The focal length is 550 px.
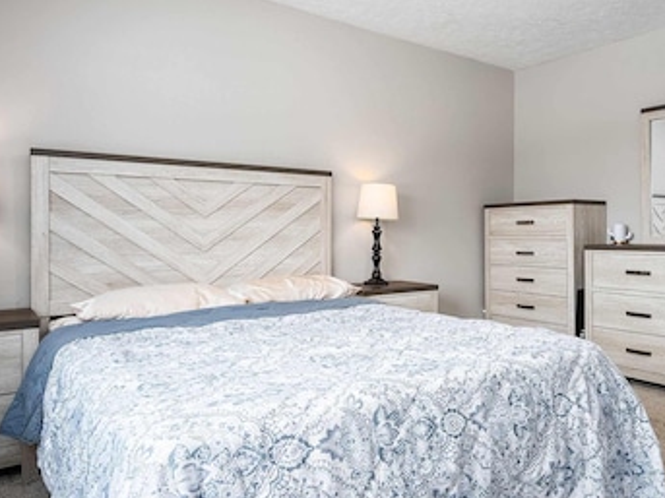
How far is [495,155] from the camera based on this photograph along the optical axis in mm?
4717

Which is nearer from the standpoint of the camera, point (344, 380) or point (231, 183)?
point (344, 380)

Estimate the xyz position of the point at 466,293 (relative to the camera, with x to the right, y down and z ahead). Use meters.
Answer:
(1.14, 0.37, 4.50)

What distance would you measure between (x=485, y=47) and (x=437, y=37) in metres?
0.45

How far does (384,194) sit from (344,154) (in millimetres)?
437

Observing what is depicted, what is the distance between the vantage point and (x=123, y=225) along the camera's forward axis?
3.08m

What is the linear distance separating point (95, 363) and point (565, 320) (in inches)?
124

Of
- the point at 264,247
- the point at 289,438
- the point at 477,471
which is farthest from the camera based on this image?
the point at 264,247

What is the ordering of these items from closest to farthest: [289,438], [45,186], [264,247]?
[289,438], [45,186], [264,247]

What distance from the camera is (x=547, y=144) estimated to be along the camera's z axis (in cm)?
452

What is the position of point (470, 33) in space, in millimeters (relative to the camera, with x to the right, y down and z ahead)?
(1025, -1586, 3919)

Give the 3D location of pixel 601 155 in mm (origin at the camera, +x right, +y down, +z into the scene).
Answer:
(2148, -741, 4087)

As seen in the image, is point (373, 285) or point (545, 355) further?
point (373, 285)

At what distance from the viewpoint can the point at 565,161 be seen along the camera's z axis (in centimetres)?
438

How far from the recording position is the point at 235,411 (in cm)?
127

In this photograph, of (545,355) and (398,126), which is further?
(398,126)

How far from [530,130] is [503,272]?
1340 millimetres

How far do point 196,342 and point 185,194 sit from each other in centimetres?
134

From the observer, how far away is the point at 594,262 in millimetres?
3613

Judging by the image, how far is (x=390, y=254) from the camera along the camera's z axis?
4129 mm

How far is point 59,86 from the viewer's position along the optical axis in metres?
3.04

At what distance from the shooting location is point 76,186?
2982mm

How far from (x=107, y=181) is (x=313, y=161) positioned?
128 centimetres
